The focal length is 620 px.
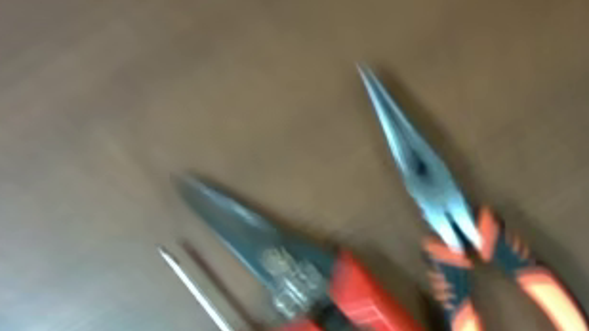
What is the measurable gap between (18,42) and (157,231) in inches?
4.34

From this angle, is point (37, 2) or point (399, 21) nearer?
point (399, 21)

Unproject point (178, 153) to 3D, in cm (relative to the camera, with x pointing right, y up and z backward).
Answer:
(-4.9, 0.5, -28.7)

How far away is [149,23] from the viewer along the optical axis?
29.6 cm

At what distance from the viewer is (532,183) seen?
9.59 inches

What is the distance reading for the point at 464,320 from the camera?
9.11 inches

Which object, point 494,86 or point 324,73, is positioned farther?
point 324,73

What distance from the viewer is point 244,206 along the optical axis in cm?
27.4

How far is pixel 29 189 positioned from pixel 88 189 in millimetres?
29

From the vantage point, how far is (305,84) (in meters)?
0.274

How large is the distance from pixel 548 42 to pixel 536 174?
5.6cm

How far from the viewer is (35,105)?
308mm

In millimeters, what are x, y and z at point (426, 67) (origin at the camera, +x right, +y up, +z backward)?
(56, 42, -261)

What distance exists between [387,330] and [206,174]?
10.5 cm

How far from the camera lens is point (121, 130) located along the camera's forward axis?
29.5cm

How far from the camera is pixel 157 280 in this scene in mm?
283

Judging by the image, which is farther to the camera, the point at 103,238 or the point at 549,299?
the point at 103,238

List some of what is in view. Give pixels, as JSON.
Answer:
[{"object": "needle-nose pliers", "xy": [565, 316]}]
